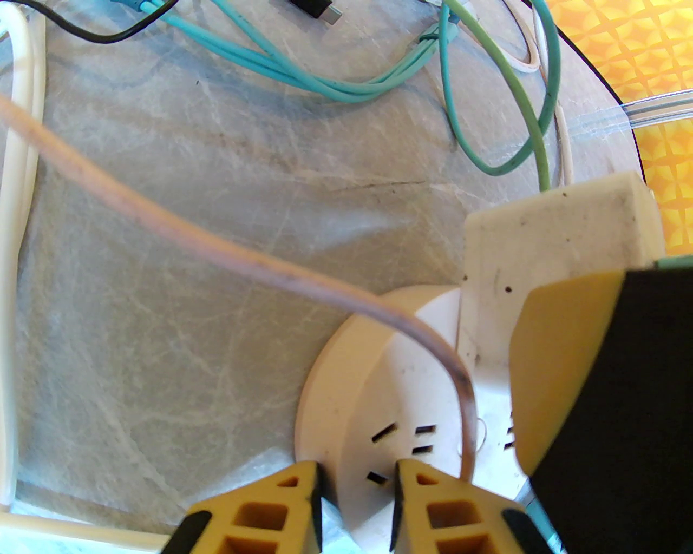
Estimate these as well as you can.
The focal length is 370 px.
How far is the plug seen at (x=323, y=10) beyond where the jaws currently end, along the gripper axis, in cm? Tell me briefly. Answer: Approximately 8.7 cm.
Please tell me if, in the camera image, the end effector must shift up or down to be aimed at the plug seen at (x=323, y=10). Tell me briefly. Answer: Up, in the image.
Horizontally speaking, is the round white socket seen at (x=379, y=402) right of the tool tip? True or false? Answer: True
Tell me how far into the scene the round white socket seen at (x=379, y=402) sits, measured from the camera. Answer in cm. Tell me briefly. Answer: 8.8 cm or so.
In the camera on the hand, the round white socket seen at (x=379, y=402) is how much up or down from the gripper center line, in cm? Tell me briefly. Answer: Jog 1.7 cm up.
